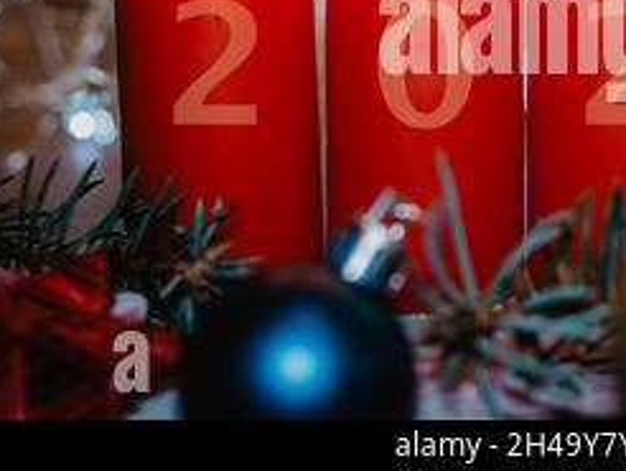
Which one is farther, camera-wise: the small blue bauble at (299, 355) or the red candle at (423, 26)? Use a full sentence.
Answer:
Comparing how far the small blue bauble at (299, 355) and the red candle at (423, 26) are from the camera, the farther is the red candle.
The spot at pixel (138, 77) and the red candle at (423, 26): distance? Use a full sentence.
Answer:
The red candle at (423, 26) lies at a distance from the spot at pixel (138, 77) of about 75 millimeters.
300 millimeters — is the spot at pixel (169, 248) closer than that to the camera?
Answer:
no
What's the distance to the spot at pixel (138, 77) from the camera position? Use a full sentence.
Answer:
The spot at pixel (138, 77) lies at roughly 668 millimeters from the camera.
